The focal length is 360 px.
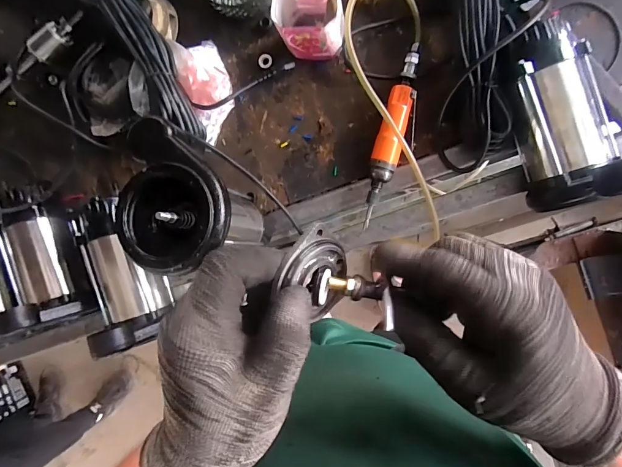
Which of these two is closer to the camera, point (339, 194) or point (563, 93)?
point (563, 93)

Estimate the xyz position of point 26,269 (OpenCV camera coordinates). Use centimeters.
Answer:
(-45.3, 5.7, 59.8)

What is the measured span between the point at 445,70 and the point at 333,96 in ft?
0.573

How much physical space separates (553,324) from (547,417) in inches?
1.94

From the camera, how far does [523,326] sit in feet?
0.581

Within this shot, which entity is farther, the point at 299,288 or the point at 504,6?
the point at 504,6

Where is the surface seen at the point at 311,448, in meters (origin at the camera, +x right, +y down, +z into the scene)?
(0.000, 0.151, 0.257)

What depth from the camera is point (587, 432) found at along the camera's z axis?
18.8 cm

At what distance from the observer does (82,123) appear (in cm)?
59.3

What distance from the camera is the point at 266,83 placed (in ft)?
1.962

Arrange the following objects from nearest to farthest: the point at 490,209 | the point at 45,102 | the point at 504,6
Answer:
the point at 504,6 < the point at 45,102 < the point at 490,209

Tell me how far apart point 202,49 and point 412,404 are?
588 mm

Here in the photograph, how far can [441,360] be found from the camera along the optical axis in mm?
200

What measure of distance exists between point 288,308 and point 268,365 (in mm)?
31

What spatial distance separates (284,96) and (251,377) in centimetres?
50.2

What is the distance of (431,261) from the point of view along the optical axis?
19.9cm

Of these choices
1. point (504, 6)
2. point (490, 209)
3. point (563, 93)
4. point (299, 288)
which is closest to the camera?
point (299, 288)

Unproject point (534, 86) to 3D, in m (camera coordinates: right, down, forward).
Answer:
(0.286, -0.188, 0.451)

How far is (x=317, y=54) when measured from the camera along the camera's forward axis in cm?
54.7

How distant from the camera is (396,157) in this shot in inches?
21.14

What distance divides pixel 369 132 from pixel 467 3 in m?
0.210

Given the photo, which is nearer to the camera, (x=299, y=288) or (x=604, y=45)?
(x=299, y=288)

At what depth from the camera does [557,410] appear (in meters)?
0.186
